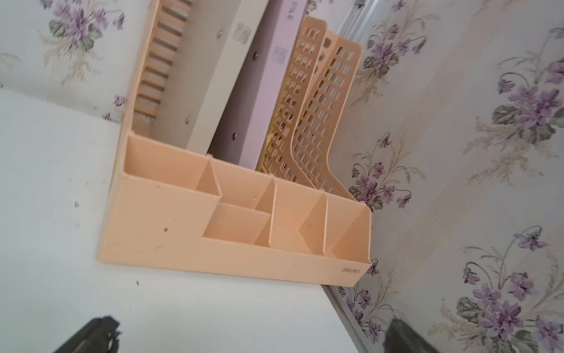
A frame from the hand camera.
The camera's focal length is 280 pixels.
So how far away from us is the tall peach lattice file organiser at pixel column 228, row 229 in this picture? 29.7 centimetres
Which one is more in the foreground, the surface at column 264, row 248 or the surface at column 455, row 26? the surface at column 264, row 248
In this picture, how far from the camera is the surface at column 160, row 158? 25.8 centimetres
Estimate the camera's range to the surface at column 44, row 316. 17.0 centimetres
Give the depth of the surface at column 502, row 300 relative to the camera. 32.9 centimetres
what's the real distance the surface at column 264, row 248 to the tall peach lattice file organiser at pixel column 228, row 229 4.3 centimetres
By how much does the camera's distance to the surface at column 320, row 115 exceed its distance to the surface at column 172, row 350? 35.2 centimetres
